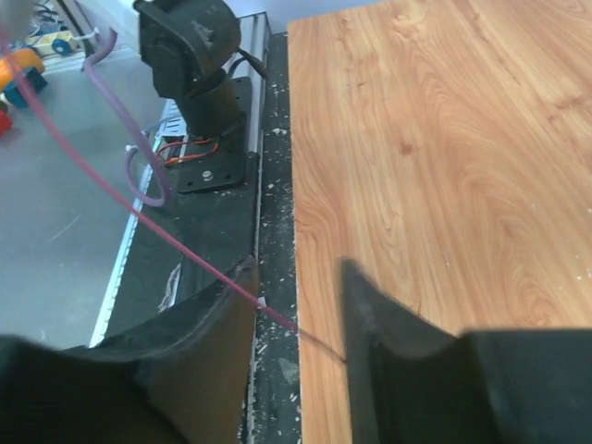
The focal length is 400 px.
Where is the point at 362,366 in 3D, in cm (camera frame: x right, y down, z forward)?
(1.3, 2.8, 7.6)

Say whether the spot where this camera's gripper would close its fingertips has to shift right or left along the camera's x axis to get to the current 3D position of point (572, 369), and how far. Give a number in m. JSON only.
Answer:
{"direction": "right", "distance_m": 0.021}

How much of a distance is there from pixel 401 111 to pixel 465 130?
7.2 centimetres

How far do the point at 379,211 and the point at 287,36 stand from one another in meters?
0.40

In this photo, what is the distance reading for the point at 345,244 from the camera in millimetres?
329

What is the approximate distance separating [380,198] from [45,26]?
29.94 inches

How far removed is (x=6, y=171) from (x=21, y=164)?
0.065 feet

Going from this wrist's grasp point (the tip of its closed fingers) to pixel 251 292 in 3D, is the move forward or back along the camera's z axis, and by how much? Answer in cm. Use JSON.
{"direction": "back", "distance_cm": 2.0}

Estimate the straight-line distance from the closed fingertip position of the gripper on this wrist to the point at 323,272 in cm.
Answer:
17.1

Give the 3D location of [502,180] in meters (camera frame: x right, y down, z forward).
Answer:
(0.179, -0.036, 0.334)

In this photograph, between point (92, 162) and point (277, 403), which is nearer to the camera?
point (277, 403)

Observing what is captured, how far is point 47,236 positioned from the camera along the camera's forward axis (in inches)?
16.17

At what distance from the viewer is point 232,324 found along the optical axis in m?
0.10

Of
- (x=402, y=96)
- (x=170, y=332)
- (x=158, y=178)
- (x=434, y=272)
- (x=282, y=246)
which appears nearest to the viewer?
(x=170, y=332)

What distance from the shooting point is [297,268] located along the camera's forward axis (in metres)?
0.32

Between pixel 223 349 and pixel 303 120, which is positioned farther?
pixel 303 120

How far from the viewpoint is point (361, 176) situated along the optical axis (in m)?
0.38

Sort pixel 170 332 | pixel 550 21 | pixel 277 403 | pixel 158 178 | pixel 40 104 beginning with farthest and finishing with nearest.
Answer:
1. pixel 40 104
2. pixel 550 21
3. pixel 158 178
4. pixel 277 403
5. pixel 170 332

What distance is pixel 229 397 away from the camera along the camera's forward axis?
0.328 feet

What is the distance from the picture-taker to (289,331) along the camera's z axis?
0.30 m

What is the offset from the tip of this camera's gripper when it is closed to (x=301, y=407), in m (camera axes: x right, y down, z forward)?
(0.003, 0.103, 0.108)

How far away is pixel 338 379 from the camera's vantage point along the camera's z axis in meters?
0.26

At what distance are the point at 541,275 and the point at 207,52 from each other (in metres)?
0.33

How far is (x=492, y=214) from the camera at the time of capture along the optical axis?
1.033 feet

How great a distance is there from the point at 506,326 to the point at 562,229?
0.10 metres

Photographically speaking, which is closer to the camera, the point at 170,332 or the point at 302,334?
the point at 170,332

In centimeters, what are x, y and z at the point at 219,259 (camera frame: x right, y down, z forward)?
(-6.5, 3.2, 34.5)
